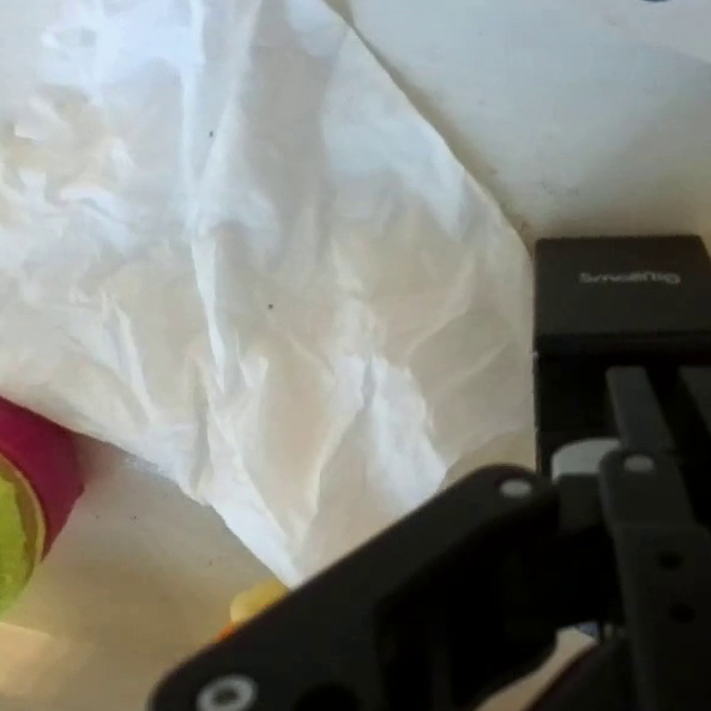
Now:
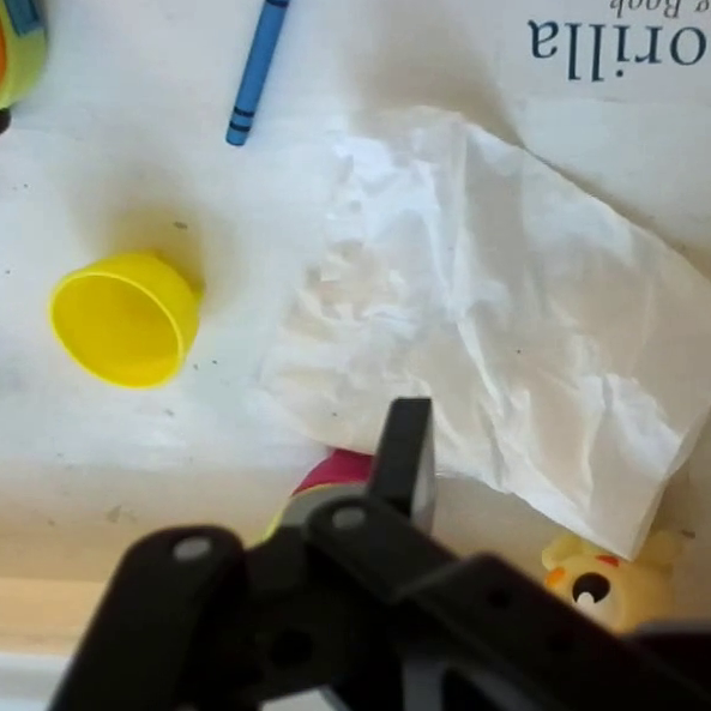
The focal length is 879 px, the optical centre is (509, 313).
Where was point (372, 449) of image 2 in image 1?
[27, 398]
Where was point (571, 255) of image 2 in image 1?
[376, 194]
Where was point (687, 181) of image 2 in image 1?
[552, 133]
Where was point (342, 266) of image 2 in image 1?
[50, 122]
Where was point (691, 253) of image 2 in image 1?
[532, 235]
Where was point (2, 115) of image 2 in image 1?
out of view
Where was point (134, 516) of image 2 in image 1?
out of view
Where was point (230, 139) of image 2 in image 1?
out of view
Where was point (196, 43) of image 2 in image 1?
out of view
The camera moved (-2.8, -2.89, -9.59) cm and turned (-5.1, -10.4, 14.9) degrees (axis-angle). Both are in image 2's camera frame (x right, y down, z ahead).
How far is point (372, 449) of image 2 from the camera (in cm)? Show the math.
Same point in image 1: (27, 398)
Lens distortion: small
Corrected for the turn = (27, 398) rotated by (5.1, 10.4, -14.9) degrees = (244, 408)
Disparity in x = 244 - 372 = -128 px
Pixels from centre = 244 - 509 = -265 px
Depth = (focal length * move right - pixels from centre * move ahead) / disparity = (879 * (-2.8) - (-265) * (-9.59)) / (-128) = (-2461.2 - 2541.35) / (-128) = -5002.55 / (-128) = 39.1 cm
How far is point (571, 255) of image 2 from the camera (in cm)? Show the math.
Same point in image 1: (376, 194)
Lens distortion: small
Corrected for the turn = (376, 194) rotated by (5.1, 10.4, -14.9) degrees = (498, 134)
Disparity in y = 134 - 255 = -121 px
Pixels from centre = 134 - 313 = -179 px
Depth = (focal length * move down - pixels from centre * move ahead) / disparity = (879 * (-2.89) - (-179) * (-9.59)) / (-121) = (-2540.31 - 1716.61) / (-121) = -4256.92 / (-121) = 35.2 cm
